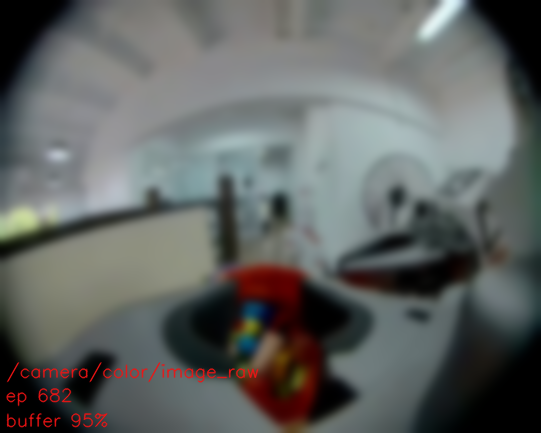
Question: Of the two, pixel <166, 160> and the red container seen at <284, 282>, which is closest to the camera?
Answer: the red container seen at <284, 282>

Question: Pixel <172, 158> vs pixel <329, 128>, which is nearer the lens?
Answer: pixel <329, 128>

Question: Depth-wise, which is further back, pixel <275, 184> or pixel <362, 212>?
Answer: pixel <275, 184>

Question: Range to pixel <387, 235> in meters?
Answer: roughly 0.11m

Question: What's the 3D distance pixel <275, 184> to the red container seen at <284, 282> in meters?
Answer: roughly 3.80m

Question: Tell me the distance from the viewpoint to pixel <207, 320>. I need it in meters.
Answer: roughly 0.06m

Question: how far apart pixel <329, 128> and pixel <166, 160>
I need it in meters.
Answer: roughly 4.10m

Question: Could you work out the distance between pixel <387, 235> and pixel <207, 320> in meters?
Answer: roughly 0.19m

